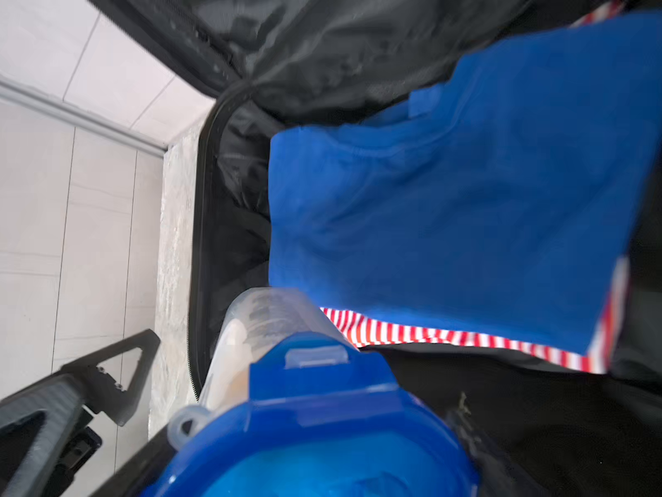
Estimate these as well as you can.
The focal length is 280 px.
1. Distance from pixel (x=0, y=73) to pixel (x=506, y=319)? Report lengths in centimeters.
85.0 centimetres.
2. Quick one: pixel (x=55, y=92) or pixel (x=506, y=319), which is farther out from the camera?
Pixel (x=55, y=92).
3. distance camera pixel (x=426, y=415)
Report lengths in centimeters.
6.5 centimetres.
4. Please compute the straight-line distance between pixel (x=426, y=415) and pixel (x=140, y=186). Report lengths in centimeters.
83.4 centimetres.
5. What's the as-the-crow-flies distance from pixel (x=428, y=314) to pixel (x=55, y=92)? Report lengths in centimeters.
78.9 centimetres.
